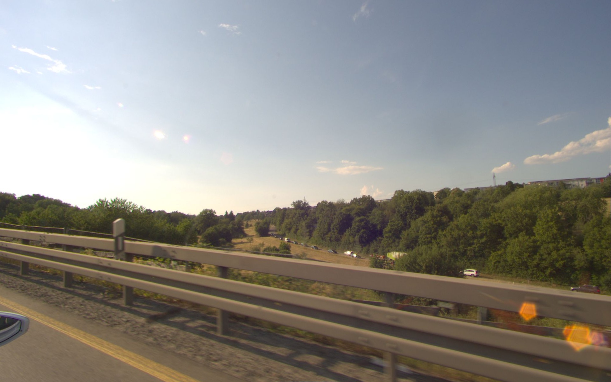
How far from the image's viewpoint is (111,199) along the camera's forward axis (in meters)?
56.7

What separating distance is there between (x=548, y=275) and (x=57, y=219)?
94.1 m

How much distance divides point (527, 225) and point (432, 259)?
56.0m

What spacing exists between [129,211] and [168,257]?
12.7 metres

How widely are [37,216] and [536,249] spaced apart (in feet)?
322

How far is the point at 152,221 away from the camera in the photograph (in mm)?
59186

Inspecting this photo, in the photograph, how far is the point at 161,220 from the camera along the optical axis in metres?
61.8

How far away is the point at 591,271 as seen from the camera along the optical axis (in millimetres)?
68009

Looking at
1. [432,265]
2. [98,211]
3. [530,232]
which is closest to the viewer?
[432,265]

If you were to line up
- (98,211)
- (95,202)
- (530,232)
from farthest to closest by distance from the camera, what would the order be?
1. (530,232)
2. (95,202)
3. (98,211)

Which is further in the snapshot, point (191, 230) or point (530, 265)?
point (530, 265)

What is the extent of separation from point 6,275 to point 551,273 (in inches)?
3512

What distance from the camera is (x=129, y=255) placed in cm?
467

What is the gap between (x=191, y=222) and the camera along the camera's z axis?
189ft

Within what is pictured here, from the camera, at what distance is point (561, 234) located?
236 feet

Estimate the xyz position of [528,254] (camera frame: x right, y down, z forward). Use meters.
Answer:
(50.89, 12.72, 71.59)

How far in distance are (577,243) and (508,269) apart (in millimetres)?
18314

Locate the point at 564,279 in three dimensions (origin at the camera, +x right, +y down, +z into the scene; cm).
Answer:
(5636, 1736, 6801)

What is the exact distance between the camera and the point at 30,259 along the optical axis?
19.0ft

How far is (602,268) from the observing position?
63615 mm

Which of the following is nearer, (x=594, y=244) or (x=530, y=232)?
(x=594, y=244)

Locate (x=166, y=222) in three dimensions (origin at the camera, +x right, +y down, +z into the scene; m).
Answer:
(-28.20, 4.90, 63.18)

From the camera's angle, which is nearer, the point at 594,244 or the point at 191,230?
the point at 191,230
